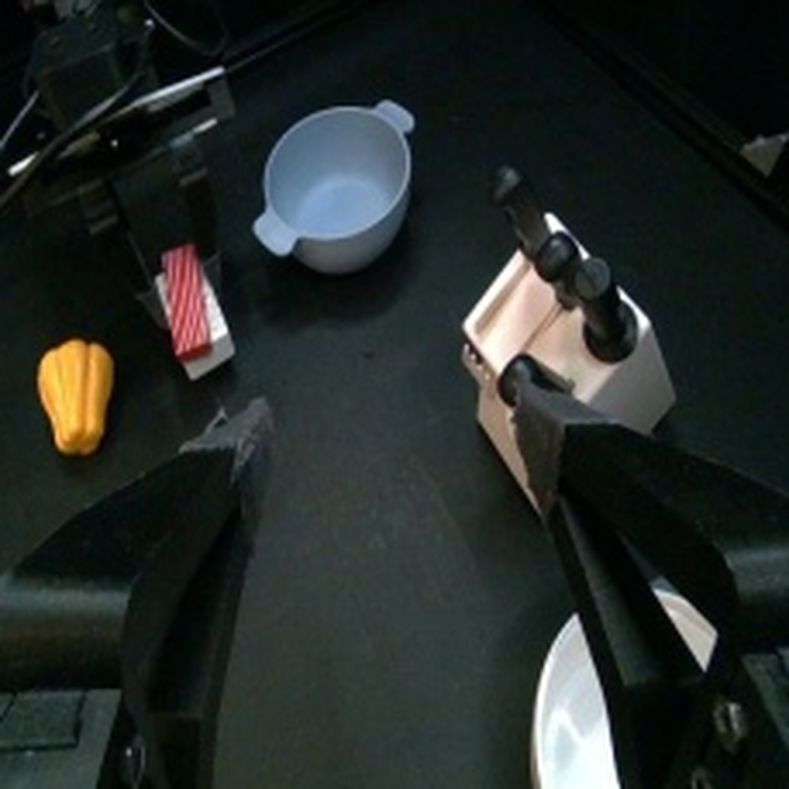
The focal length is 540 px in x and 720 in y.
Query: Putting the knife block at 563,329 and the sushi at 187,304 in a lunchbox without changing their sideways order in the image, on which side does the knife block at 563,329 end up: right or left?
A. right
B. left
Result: A.
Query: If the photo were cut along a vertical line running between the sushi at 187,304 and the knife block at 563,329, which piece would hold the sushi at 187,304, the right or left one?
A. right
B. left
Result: B.
